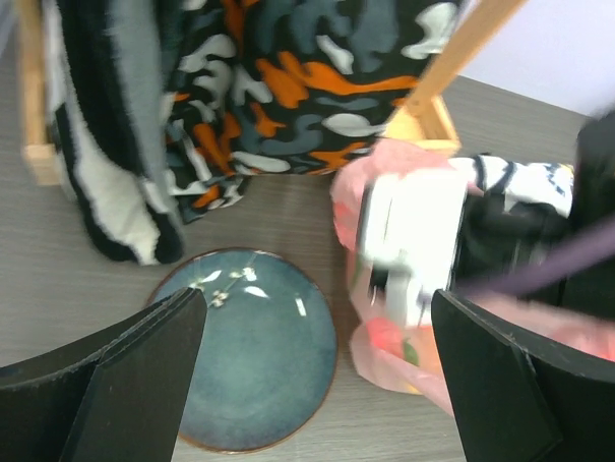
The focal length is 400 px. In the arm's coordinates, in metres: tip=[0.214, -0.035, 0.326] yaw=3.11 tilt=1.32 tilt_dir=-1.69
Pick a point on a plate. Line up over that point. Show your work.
Plate: pixel (265, 366)
Where the gripper would land: (215, 380)
Error right in the picture ≈ 0.052 m
Error up in the picture ≈ 0.017 m
Picture right, in the arm's axes = (cos(yaw), sin(yaw)) = (cos(3.11), sin(3.11)) = (-1.000, 0.032)
Picture up, in the arm's axes = (-sin(yaw), cos(yaw)) = (-0.032, -1.000)
Move = error right × picture right + error up × picture up = 0.052 × (-1.000, 0.032) + 0.017 × (-0.032, -1.000) = (-0.053, -0.015) m
Target = tip + move = (0.214, -0.035) + (-0.053, -0.015) = (0.161, -0.050) m
Length of the move = √((-0.053)² + (-0.015)²) = 0.055 m
Lined up before moving (within 0.02 m)? 0.055 ≥ 0.02, so no
